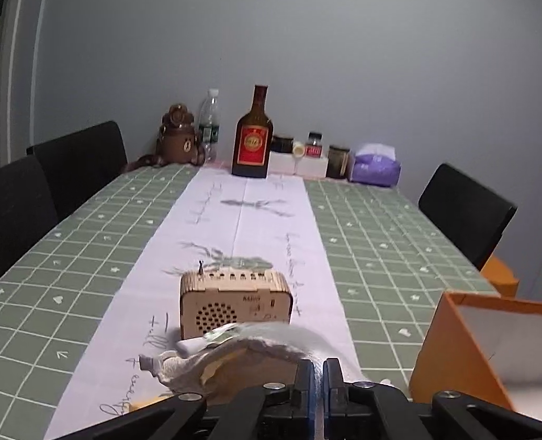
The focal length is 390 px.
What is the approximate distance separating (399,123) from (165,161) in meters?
0.707

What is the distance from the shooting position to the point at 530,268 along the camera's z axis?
134.2cm

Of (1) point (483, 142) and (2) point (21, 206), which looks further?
(1) point (483, 142)

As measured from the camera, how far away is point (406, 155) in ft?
3.894

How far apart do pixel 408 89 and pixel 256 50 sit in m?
0.473

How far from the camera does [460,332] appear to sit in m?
0.275

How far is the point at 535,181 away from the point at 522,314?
1164 millimetres

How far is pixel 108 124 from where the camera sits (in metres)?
0.968

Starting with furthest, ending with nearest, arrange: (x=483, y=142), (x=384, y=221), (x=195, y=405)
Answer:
(x=483, y=142) > (x=384, y=221) > (x=195, y=405)

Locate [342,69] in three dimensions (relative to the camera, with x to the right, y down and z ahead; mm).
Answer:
(200, -456, 1098)

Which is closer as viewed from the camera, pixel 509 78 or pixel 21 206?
pixel 21 206

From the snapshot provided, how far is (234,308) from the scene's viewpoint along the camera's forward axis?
37.6 centimetres

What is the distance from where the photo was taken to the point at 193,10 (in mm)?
1029

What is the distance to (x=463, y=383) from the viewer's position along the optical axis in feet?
0.830

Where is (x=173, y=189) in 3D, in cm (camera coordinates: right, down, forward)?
(-22.0, -7.3, 87.1)

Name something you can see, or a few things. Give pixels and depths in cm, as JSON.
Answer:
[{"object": "green checked table", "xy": [33, 292], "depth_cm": 43.6}]

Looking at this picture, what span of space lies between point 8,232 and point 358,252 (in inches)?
22.97

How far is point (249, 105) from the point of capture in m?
1.133
